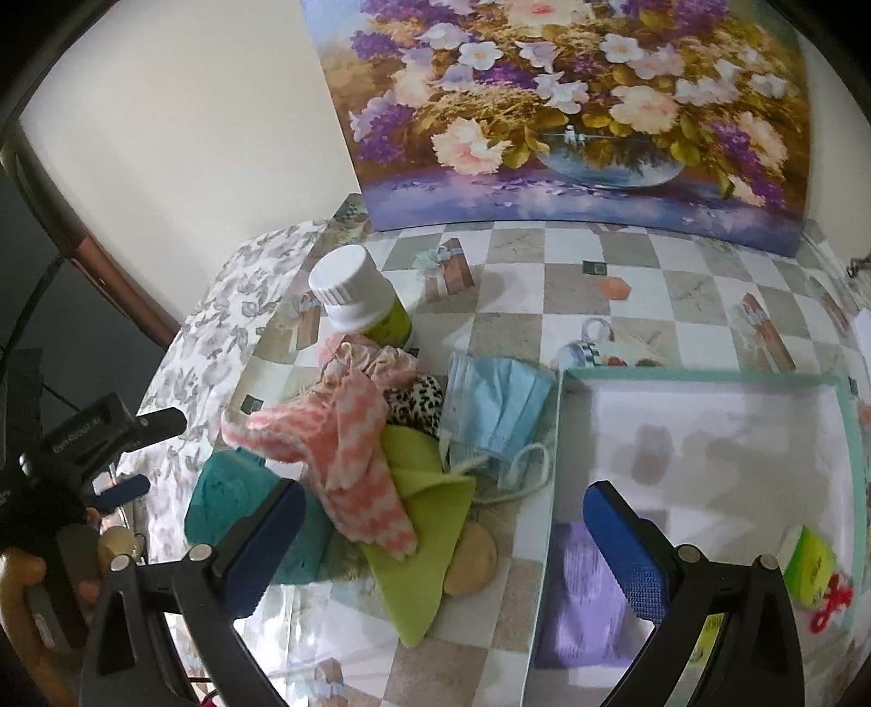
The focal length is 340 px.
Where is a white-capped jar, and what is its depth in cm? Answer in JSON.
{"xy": [361, 303], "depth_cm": 23.2}
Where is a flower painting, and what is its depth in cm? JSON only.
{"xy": [572, 116], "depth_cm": 24.1}
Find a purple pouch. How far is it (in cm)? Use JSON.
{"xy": [585, 607], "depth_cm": 14.4}
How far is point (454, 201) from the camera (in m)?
0.360
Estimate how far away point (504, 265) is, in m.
0.320
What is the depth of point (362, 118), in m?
0.297
